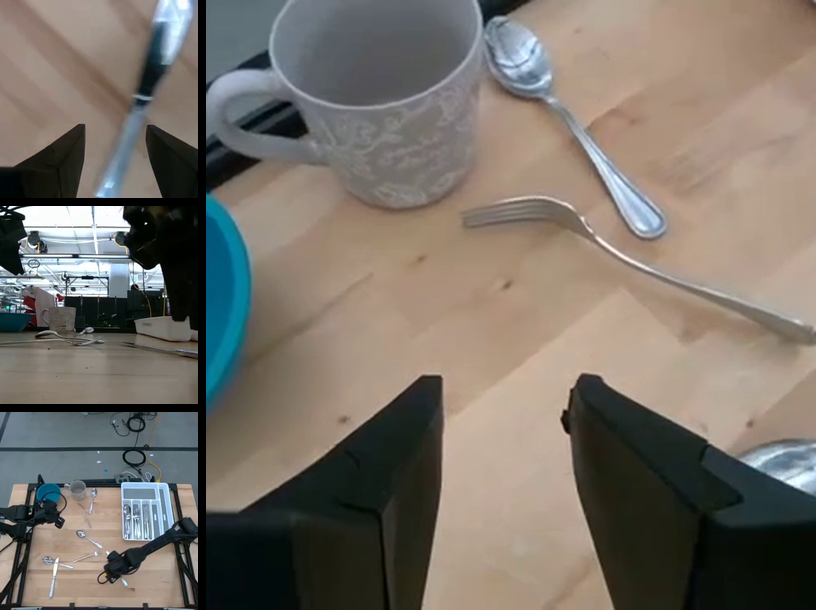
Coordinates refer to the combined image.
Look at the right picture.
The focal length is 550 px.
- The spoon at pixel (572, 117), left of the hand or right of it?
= right
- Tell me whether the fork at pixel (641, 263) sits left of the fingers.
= no
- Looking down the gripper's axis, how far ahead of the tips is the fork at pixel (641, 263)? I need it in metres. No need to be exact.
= 0.19
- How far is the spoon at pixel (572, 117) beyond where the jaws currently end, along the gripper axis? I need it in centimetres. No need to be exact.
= 26
